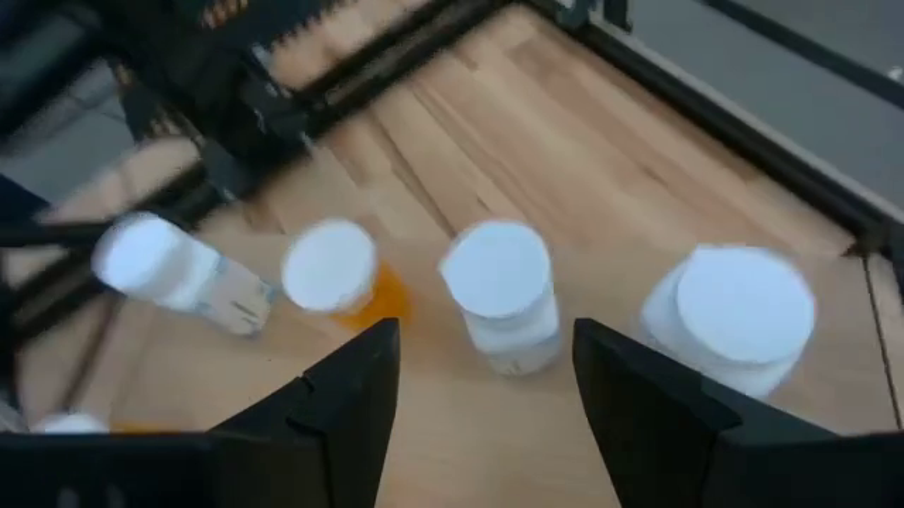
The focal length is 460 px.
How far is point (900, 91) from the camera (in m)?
1.252
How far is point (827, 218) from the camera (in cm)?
36.9
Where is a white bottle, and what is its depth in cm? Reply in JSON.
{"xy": [151, 261], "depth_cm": 21.4}
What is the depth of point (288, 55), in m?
0.626
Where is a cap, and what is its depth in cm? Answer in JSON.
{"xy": [331, 256], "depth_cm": 21.1}
